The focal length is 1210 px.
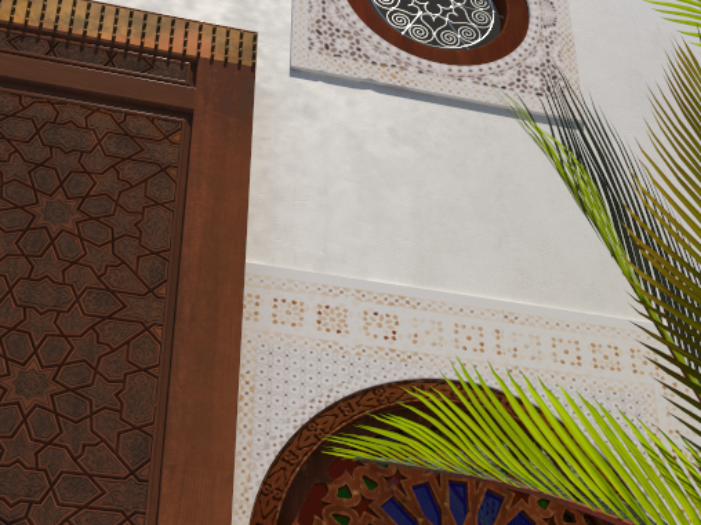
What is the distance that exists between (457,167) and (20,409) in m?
0.92

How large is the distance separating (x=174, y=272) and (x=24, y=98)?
39 centimetres

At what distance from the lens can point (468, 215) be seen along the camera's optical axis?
2.12 meters

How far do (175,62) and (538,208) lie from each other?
0.68 meters

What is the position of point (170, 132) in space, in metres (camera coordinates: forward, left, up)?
(1.97, 0.29, 0.21)

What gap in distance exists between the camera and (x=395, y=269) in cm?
201

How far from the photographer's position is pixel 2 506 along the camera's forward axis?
1536 mm

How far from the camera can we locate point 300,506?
1.73 m

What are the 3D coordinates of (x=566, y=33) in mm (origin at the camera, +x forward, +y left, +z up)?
(2457, -429, 451)

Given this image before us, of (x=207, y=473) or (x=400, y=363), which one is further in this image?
(x=400, y=363)

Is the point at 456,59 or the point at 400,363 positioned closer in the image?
the point at 400,363

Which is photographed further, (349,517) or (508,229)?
(508,229)

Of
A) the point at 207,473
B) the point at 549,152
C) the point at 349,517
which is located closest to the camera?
the point at 549,152

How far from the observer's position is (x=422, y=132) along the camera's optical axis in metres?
2.21

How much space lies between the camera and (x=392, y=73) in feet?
7.43

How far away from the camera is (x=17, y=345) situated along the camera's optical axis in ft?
5.50

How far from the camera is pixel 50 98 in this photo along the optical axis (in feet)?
6.39

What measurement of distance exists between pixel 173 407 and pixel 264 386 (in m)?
0.18

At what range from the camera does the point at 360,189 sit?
209 cm

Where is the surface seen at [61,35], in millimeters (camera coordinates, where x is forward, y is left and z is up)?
(2028, 473, 369)

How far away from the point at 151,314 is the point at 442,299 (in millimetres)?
497

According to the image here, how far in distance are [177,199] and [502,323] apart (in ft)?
1.85

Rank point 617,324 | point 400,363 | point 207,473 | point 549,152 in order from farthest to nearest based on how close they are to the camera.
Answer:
point 617,324, point 400,363, point 207,473, point 549,152
